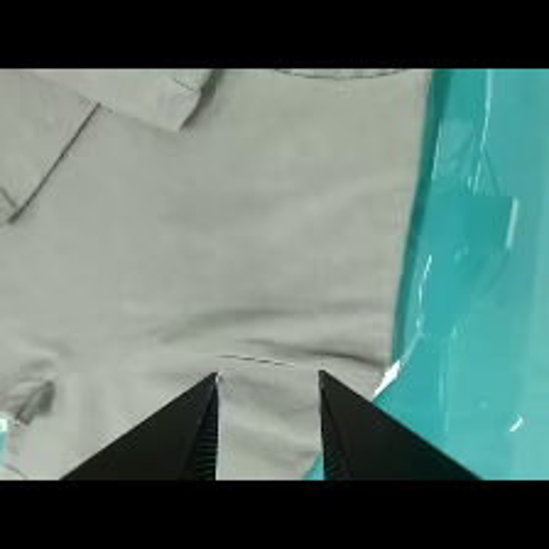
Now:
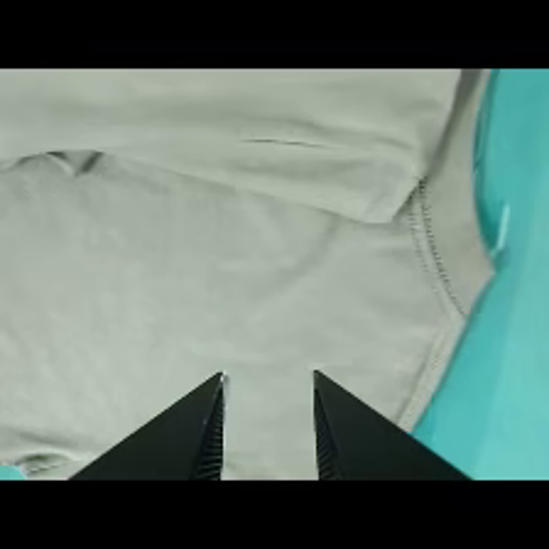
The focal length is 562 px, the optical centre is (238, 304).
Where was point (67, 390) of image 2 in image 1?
[23, 323]
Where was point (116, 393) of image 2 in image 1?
[76, 317]
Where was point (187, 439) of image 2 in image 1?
on the gripper
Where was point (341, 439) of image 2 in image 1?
on the gripper
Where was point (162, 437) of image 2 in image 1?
on the gripper
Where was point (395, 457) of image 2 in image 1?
on the gripper
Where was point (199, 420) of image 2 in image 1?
on the gripper
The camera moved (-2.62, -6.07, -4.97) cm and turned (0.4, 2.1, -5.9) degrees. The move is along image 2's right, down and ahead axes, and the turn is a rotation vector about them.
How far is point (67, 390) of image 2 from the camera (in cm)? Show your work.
In image 1: (23, 323)
Lens distortion: small
Without the rotation = (23, 323) rotated by (-0.4, -2.1, 5.9) degrees = (-2, 304)
Disparity in y = 304 − 390 = -86 px
Pixels from centre = 304 − 304 = 0 px
Depth = (focal length × move down − pixels from centre × move ahead) ÷ disparity = (562 × (-6.07) − 0 × (-4.97)) ÷ (-86) = (-3411.34 − 0) ÷ (-86) = -3411.34 ÷ (-86) = 39.7 cm
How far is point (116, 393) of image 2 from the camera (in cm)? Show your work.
In image 1: (76, 317)
Lens distortion: small
Without the rotation = (76, 317) rotated by (-0.4, -2.1, 5.9) degrees = (53, 303)
Disparity in y = 303 − 393 = -90 px
Pixels from centre = 303 − 304 = -1 px
Depth = (focal length × move down − pixels from centre × move ahead) ÷ disparity = (562 × (-6.07) − (-1) × (-4.97)) ÷ (-90) = (-3411.34 − 4.97) ÷ (-90) = -3416.31 ÷ (-90) = 38.0 cm
